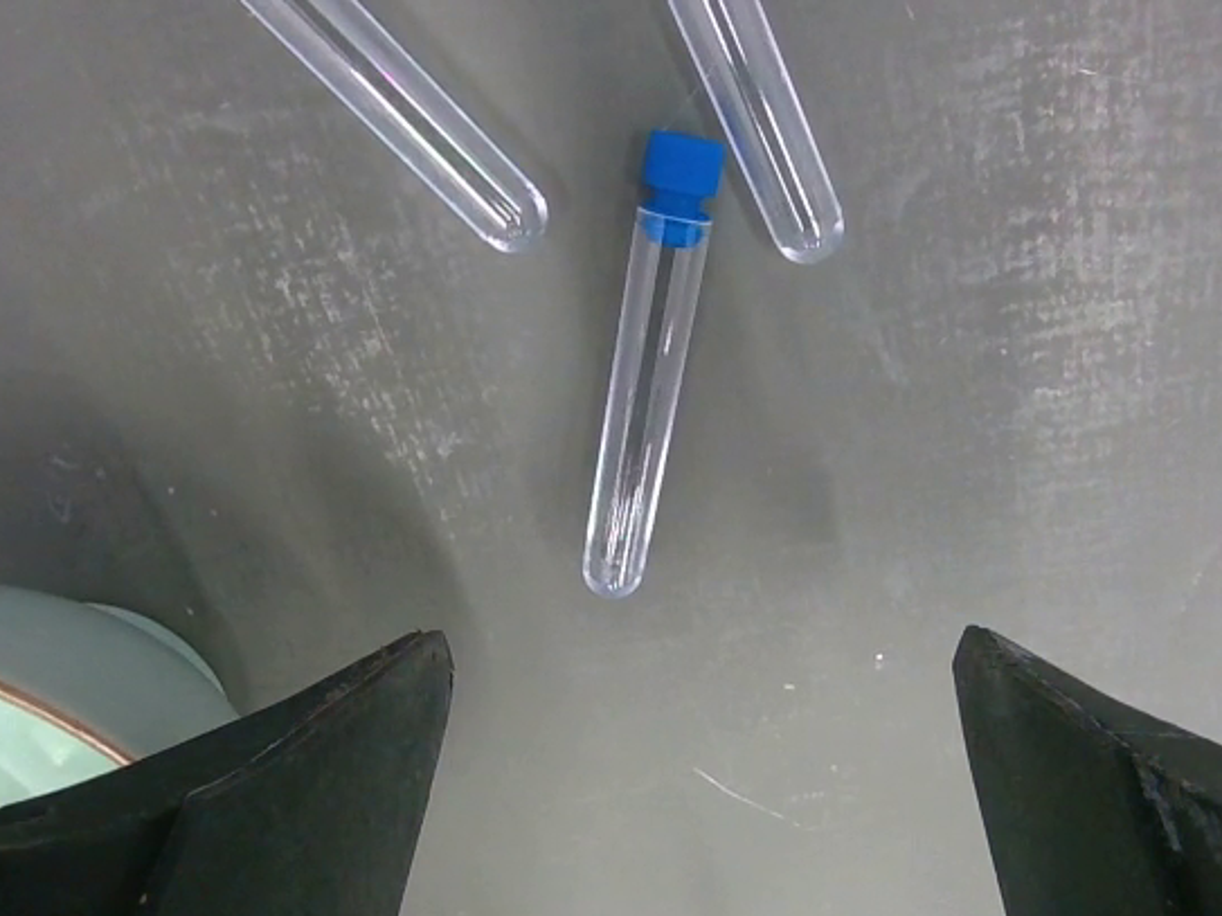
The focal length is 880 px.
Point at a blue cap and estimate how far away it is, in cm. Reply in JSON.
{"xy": [685, 163], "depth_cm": 14.1}
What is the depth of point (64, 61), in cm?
14.2
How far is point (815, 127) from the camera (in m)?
0.148
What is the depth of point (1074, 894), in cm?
10.1
